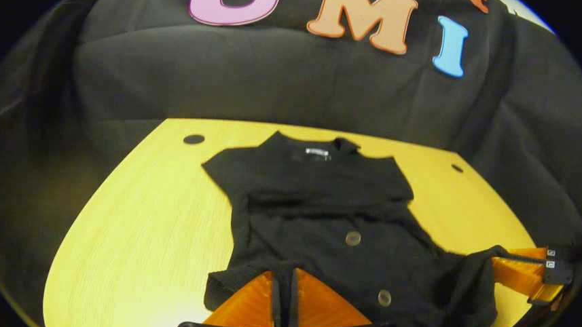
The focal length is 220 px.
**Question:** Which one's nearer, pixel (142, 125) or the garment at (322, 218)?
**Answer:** the garment at (322, 218)

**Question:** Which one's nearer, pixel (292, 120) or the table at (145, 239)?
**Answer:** the table at (145, 239)

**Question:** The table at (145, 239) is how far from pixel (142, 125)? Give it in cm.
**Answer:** 52.9 centimetres

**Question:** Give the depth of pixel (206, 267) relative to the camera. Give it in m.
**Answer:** 0.205 metres

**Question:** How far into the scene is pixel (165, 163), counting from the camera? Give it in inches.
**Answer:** 15.0 inches

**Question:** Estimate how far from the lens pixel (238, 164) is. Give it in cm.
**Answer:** 39.0 centimetres

